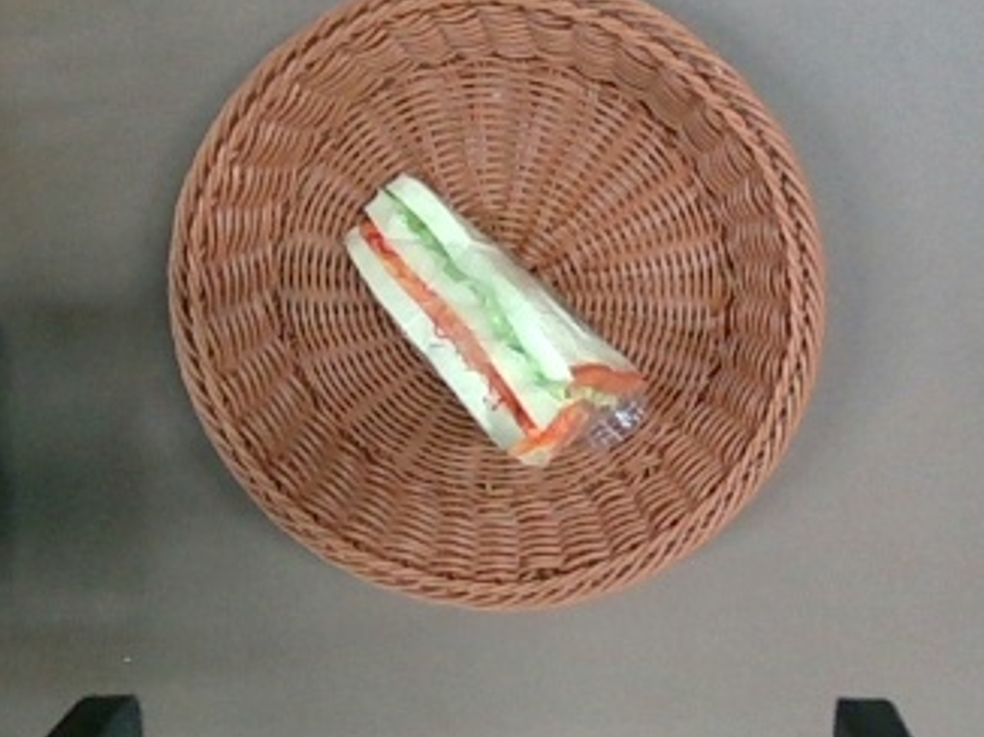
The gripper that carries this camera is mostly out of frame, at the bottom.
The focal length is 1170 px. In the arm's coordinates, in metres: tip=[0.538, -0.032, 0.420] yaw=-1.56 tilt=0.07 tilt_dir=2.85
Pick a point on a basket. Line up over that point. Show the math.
Basket: at (559, 107)
Spot straight below the gripper: (570, 260)
Offset right in the image ≈ -0.003 m
Offset up in the image ≈ 0.071 m
Image right, in the arm's axes = (cos(yaw), sin(yaw)) = (cos(-1.56), sin(-1.56)) = (0.011, -1.000)
Image up, in the arm's axes = (-sin(yaw), cos(yaw)) = (1.000, 0.011)
Move = offset right × image right + offset up × image up = -0.003 × (0.011, -1.000) + 0.071 × (1.000, 0.011) = (0.071, 0.004) m
Goal = tip + move = (0.538, -0.032) + (0.071, 0.004) = (0.609, -0.028) m
Distance to move = √(0.071² + 0.004²) = 0.071 m
Lined up already (within 0.02 m)? 0.071 ≥ 0.02, so no
